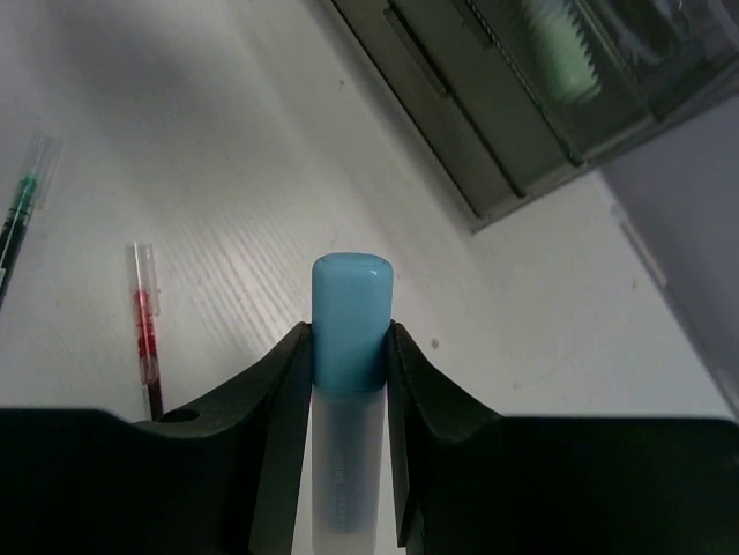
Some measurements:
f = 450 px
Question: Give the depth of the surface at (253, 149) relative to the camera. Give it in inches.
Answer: 12.3 in

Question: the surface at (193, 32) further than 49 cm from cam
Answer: No

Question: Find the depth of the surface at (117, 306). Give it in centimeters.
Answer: 26.6 cm

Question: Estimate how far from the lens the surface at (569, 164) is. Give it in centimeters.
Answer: 25.0 cm

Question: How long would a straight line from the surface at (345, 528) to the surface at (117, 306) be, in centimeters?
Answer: 19.4 cm

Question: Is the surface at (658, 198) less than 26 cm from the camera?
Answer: No

